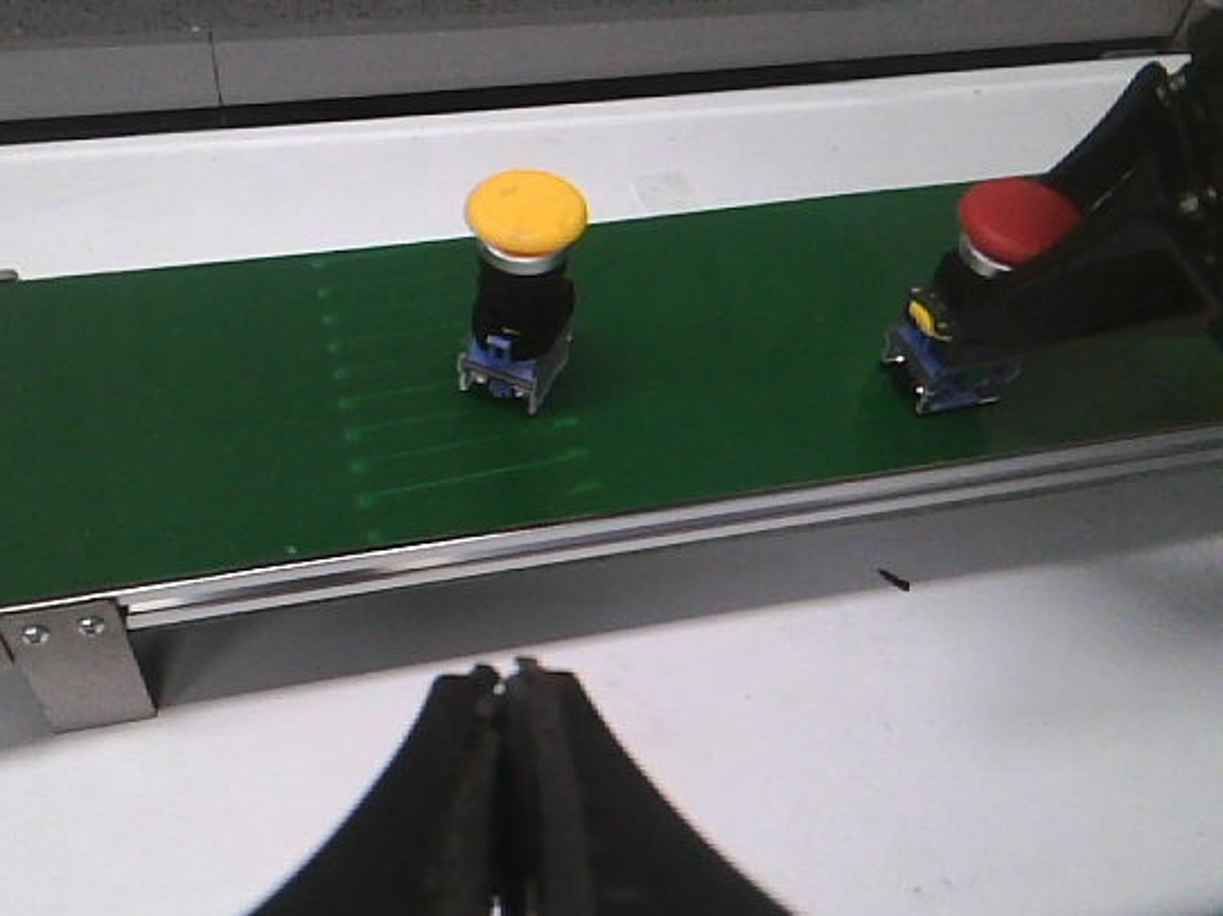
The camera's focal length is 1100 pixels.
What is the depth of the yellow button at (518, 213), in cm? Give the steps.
Physical size ~ 3.6 cm
Edges: (465, 213), (587, 213)
Apparent size = 587 - 465 = 122 px
Distance = focal length * physical size / apparent size = 1100 * 3.6 / 122 = 32.5 cm
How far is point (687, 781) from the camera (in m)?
0.37
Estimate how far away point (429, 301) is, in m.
0.42
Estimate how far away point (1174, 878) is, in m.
0.36
